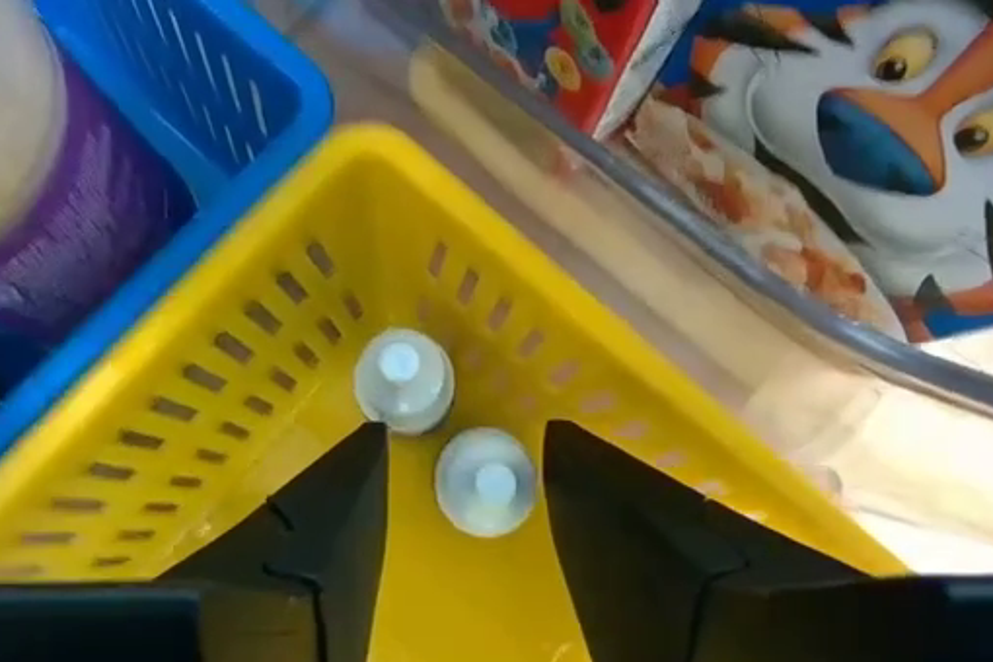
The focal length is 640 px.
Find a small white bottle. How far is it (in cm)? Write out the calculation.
Position in the image: (485, 470)
Opposite edges: (485, 429), (485, 536)
Size in pixels = 536 - 429 = 107 px
True size ≈ 1.8 cm
Depth = focal length * true size / size in pixels = 640 * 1.8 / 107 = 10.8 cm
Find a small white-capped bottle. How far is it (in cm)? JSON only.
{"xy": [404, 372], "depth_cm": 10.6}
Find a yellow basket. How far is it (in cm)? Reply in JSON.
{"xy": [464, 285], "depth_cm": 10.3}
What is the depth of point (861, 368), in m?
0.140
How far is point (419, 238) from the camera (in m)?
0.103
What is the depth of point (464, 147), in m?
0.154
